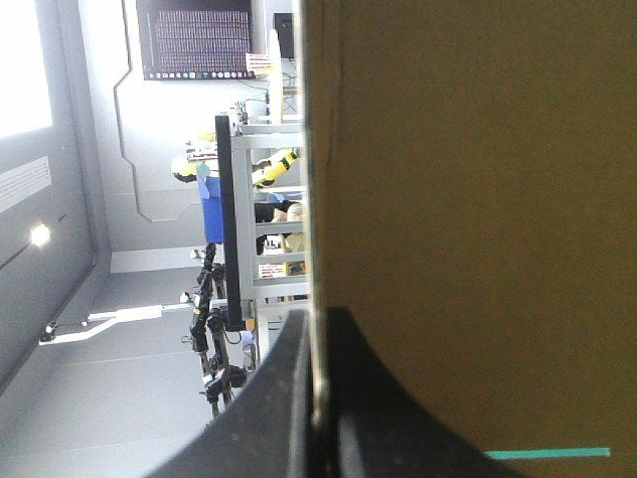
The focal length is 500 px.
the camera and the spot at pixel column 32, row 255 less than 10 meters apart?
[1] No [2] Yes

2

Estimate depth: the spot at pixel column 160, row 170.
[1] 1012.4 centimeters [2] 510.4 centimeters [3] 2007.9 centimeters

2

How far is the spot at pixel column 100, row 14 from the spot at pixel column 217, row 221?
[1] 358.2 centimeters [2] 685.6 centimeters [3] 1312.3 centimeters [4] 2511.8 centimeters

1

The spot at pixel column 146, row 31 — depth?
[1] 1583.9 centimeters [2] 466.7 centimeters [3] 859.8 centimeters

2

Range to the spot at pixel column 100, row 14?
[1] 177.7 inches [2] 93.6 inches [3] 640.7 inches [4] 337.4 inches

1

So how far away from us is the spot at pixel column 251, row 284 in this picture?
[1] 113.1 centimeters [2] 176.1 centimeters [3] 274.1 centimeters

2

